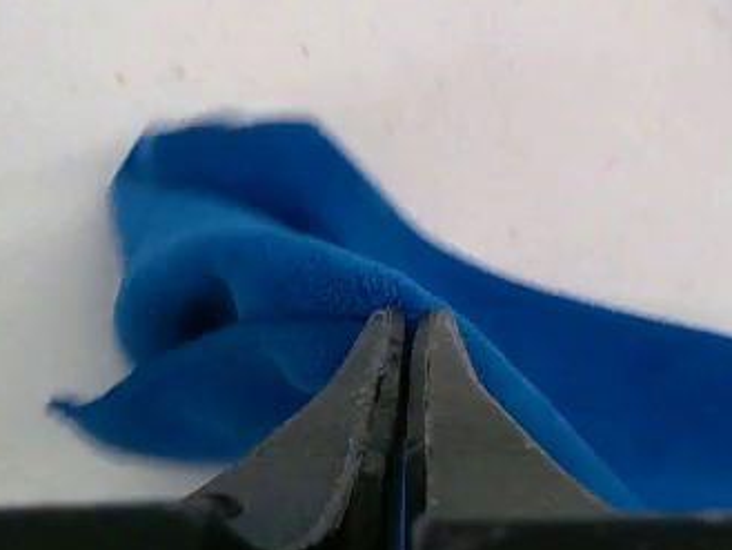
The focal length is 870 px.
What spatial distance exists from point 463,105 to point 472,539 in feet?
1.30

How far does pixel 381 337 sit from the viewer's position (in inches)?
5.02

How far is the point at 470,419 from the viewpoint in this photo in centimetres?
9.7

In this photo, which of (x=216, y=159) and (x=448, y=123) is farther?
(x=448, y=123)

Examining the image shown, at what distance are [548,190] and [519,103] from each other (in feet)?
0.16

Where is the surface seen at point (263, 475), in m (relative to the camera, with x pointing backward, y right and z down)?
(-0.084, -0.009, 0.018)

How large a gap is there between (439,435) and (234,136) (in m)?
0.28

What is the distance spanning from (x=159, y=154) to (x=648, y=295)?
0.23 m

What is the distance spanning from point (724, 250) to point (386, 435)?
385 millimetres

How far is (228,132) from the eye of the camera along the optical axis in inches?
14.03

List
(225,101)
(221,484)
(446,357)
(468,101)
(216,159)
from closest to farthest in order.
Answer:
(221,484)
(446,357)
(216,159)
(225,101)
(468,101)

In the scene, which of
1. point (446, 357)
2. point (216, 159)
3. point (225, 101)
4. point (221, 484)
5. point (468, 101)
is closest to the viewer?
point (221, 484)

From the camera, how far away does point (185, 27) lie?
388 millimetres

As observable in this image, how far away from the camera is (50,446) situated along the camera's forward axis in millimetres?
325

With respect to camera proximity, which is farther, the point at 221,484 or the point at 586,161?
the point at 586,161

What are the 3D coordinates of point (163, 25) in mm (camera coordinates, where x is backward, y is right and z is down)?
(-385, -89, -110)

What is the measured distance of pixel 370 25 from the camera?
0.42 m

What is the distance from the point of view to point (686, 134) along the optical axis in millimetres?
452

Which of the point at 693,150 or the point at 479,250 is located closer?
the point at 479,250

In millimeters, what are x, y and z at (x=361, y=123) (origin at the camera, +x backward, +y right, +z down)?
(-398, -2, -70)

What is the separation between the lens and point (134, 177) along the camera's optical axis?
351 millimetres

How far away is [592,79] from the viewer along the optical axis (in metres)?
0.45

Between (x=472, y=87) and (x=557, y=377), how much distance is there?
0.501 ft
